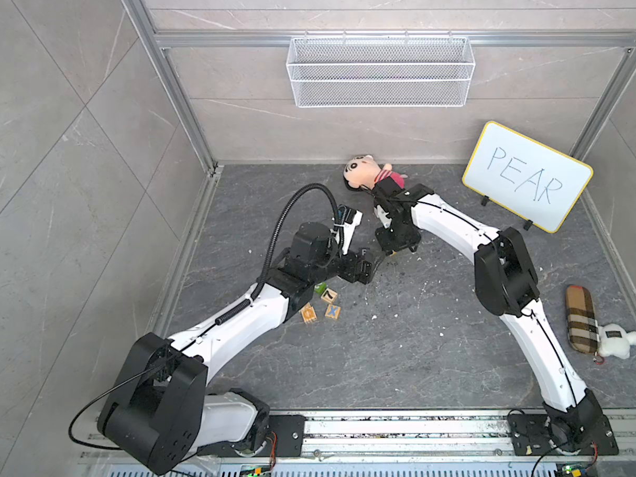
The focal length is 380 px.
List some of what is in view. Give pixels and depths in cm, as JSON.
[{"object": "yellow framed PEAR whiteboard", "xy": [545, 186], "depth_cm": 101.9}, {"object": "white wire mesh basket", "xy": [438, 79], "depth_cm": 89.7}]
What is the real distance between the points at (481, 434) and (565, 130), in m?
0.881
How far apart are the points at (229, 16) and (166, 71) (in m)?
0.229
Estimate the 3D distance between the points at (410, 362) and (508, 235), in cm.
39.2
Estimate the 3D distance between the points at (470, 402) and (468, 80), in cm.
71.1
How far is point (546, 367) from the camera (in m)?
0.646
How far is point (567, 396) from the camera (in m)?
0.648
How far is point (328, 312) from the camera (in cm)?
90.7
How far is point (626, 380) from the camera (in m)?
0.823
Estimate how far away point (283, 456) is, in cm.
72.7
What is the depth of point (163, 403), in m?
0.418
